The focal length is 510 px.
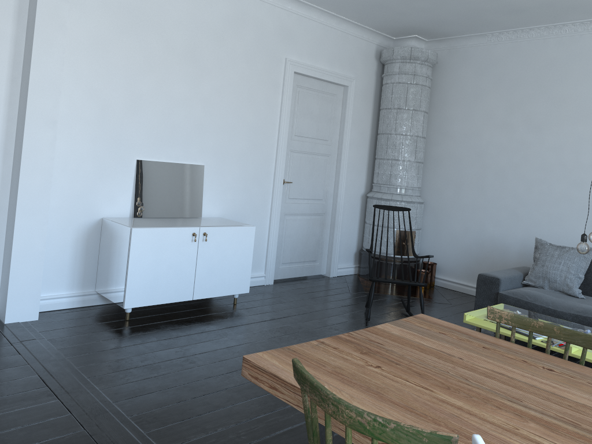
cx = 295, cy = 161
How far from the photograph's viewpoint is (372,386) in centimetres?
147

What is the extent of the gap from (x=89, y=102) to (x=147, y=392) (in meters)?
2.35

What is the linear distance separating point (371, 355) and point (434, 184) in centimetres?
502

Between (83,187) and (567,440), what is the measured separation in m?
3.77

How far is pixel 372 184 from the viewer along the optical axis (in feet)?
21.4

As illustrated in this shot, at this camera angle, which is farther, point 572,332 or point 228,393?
point 228,393

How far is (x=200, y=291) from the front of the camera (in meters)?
4.30

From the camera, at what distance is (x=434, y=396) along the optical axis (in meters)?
1.44

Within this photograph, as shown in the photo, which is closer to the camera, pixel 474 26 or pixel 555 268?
pixel 555 268

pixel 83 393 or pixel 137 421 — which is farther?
pixel 83 393

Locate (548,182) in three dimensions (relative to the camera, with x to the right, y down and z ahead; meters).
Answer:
(2.72, 0.23, 5.49)

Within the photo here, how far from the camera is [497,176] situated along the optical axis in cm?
590

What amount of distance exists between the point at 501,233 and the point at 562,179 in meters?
0.90

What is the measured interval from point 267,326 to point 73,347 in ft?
4.81

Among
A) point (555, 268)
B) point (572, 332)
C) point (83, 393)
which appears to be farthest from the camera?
point (555, 268)

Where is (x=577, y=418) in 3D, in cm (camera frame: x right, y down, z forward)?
(77, 70, 139)

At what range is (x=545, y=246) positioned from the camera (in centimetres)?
493

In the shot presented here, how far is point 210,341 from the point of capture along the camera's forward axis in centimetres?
367

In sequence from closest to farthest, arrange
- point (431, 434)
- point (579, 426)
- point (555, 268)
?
point (431, 434) → point (579, 426) → point (555, 268)

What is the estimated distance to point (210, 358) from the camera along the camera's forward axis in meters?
3.37

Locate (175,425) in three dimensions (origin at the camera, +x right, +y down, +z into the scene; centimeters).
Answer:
(-59, 129, 249)

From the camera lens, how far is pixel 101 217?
425 centimetres

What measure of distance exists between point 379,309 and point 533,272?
151 centimetres
